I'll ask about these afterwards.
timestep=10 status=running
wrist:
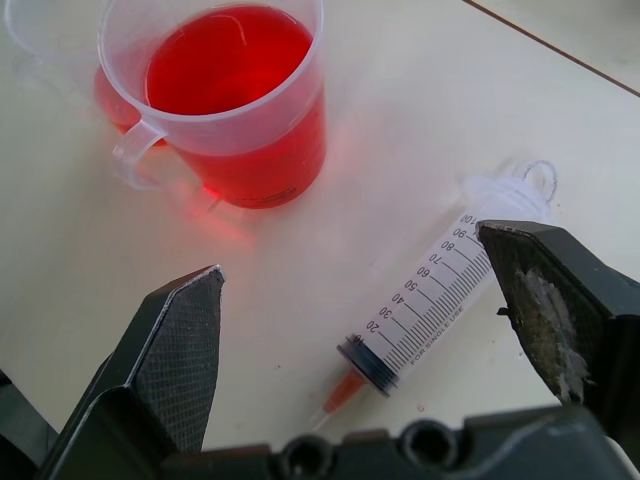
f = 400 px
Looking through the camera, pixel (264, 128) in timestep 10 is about 14.4 cm away.
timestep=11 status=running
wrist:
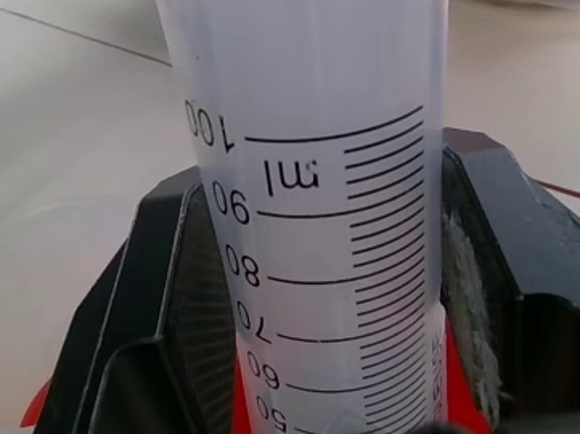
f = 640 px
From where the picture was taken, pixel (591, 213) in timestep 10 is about 22.0 cm away.
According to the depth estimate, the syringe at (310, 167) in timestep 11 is 7.1 cm from the camera.
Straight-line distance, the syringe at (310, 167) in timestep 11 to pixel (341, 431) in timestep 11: 4.5 cm.
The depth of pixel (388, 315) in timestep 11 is 8.6 cm.
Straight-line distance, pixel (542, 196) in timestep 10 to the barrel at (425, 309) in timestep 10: 9.5 cm.
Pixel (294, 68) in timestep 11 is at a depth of 6.6 cm.
